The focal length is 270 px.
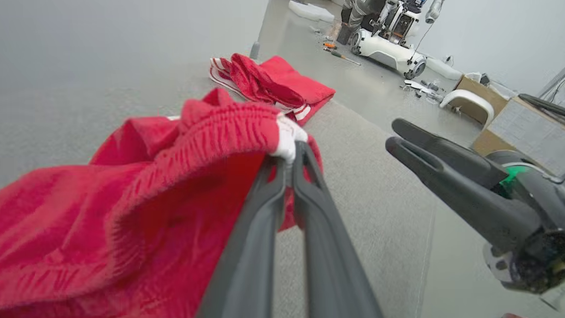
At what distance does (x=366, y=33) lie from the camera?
226.1 cm

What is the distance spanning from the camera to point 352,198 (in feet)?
1.112

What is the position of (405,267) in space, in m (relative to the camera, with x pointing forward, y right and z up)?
(0.305, 0.136, -0.120)

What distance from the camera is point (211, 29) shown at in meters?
0.842

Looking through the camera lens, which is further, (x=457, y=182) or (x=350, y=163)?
(x=350, y=163)

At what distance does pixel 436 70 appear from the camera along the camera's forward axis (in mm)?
2636

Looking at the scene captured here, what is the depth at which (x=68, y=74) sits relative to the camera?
57.6 cm

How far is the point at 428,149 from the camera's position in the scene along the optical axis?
0.621 ft

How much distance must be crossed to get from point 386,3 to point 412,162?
253.9cm

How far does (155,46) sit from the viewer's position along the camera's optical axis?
716 mm

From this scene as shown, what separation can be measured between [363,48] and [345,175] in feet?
7.265

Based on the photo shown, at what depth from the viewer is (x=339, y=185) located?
1.132 feet

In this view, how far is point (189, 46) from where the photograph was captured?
31.92 inches

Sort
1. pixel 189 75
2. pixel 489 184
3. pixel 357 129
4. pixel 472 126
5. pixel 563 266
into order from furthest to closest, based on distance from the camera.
pixel 472 126
pixel 357 129
pixel 189 75
pixel 489 184
pixel 563 266

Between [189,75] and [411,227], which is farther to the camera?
[189,75]

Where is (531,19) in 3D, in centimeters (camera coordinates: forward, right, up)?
(222.2, 225.6, 125.2)

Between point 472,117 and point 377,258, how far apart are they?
6.900 ft

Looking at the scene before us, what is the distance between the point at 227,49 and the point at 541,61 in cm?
294.3

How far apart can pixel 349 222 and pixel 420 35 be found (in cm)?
244.2

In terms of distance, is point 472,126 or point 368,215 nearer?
point 368,215

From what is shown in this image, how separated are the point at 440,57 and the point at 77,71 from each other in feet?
10.573

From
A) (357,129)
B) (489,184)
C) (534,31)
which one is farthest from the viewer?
(534,31)

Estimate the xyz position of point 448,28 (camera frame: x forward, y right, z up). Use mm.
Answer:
(2631, 1730, 1352)
